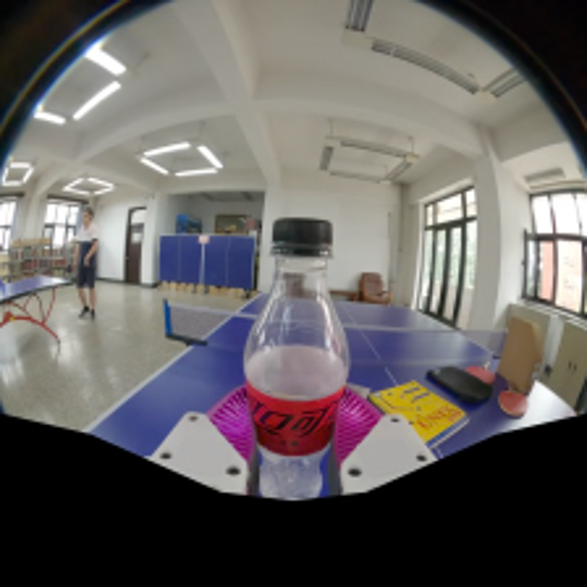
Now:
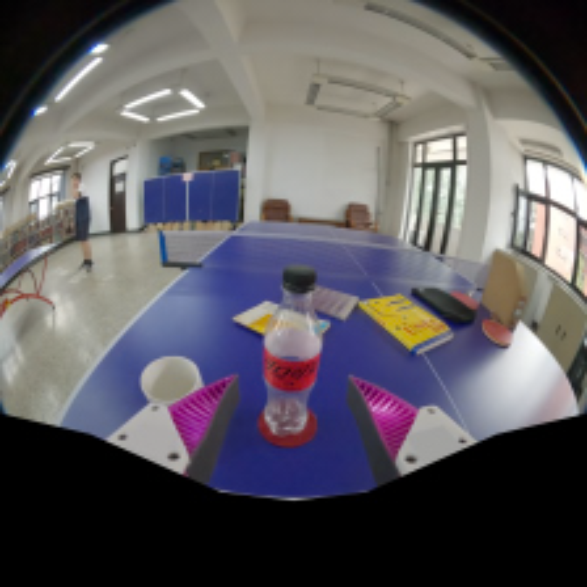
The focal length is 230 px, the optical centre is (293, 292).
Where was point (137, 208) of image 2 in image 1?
[152, 262]
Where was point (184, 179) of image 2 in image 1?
[200, 241]
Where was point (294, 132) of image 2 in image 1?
[309, 199]
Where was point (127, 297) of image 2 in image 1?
[133, 353]
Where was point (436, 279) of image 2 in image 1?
[451, 355]
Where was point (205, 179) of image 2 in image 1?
[221, 243]
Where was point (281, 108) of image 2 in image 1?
[296, 174]
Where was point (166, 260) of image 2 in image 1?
[171, 332]
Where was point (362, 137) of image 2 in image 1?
[374, 203]
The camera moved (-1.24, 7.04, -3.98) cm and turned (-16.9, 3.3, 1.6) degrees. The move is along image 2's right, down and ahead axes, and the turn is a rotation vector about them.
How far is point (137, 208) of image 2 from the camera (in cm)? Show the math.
Same point in image 1: (152, 262)
Lens distortion: too large to triangulate
Depth by eye ≈ 533.0 cm
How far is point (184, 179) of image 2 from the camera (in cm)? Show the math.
Same point in image 1: (200, 241)
Lens distortion: too large to triangulate
Depth by eye ≈ 506.1 cm
